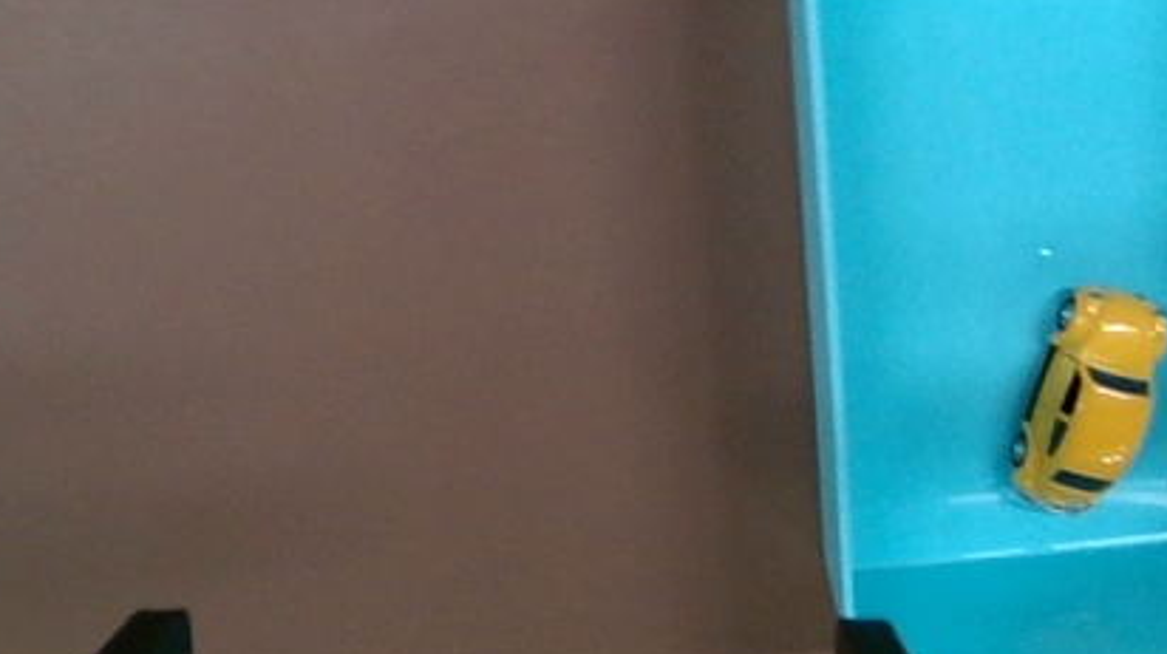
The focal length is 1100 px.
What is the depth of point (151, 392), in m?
0.54
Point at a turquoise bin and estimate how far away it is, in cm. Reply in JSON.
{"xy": [1165, 83], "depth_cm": 50.4}
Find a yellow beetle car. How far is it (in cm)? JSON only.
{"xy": [1077, 445], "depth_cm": 50.7}
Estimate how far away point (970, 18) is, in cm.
49.9
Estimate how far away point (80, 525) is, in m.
0.55
